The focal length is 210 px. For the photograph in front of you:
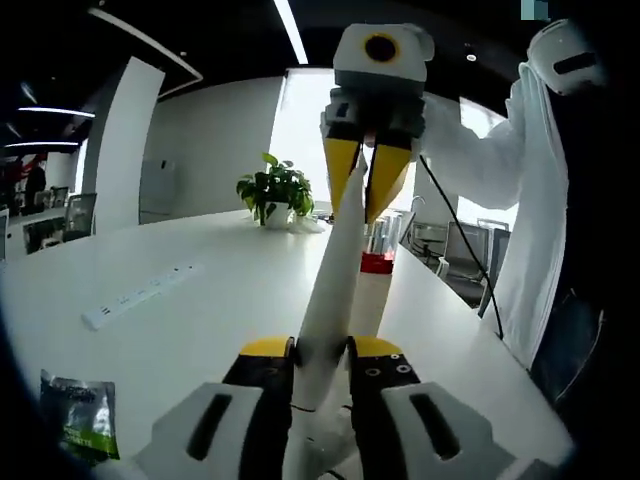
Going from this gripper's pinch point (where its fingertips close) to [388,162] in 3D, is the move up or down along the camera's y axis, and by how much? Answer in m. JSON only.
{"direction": "up", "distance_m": 0.094}

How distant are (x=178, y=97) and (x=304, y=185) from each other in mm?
3397

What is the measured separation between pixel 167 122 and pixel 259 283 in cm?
371.0

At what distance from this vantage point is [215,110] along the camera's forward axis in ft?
7.515

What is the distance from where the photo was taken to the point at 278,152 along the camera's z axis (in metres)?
2.430

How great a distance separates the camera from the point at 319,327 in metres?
0.093

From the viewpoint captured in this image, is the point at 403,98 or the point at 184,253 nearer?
the point at 403,98

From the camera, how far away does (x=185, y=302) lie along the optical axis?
0.259 m

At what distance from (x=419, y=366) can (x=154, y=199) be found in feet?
11.603

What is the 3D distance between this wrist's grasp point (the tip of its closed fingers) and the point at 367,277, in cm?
5.4

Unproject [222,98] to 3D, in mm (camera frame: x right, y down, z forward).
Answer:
(-1449, -2030, 2262)

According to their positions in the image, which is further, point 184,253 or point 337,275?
point 184,253

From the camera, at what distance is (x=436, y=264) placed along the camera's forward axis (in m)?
2.105

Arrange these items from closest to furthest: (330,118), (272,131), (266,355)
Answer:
(266,355), (330,118), (272,131)

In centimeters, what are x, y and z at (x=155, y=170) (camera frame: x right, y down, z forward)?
(-255.8, -105.6, 231.4)

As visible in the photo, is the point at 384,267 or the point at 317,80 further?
the point at 317,80

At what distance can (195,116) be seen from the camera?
2310 mm

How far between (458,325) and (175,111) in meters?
4.006

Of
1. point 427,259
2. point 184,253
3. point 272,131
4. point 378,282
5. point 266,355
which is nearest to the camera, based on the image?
point 266,355

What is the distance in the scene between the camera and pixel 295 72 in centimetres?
221.9

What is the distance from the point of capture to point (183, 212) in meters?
2.505

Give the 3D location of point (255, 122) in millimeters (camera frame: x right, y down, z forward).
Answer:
(-871, -1506, 2301)

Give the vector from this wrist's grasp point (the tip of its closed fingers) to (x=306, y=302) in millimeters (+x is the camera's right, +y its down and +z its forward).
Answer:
(-25, 52, 207)

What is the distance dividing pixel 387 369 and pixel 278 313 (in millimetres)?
241

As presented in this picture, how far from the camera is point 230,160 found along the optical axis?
7.804 ft

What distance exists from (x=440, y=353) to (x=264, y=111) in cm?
289.0

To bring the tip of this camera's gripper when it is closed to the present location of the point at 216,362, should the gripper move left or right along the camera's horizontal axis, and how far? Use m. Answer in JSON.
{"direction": "left", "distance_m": 0.107}
